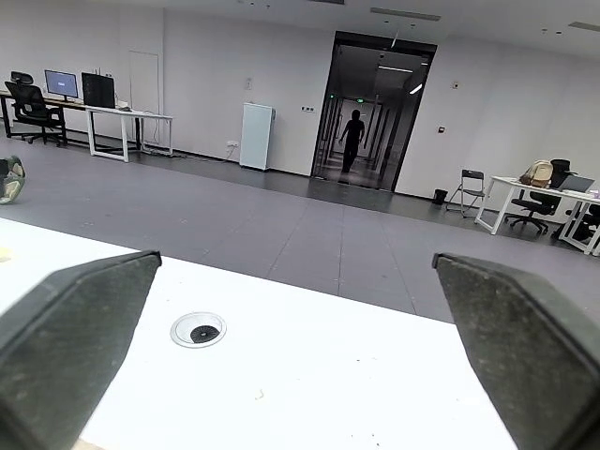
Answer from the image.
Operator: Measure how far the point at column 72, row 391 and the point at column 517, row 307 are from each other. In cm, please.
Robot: The distance is about 9 cm.
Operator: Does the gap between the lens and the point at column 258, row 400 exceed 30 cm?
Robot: no
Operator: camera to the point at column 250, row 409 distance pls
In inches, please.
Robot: About 9 in from the camera.
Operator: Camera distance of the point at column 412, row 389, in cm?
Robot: 29 cm or so.
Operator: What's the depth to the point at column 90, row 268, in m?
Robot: 0.07 m from the camera.
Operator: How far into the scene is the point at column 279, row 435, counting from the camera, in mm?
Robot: Looks like 224 mm.
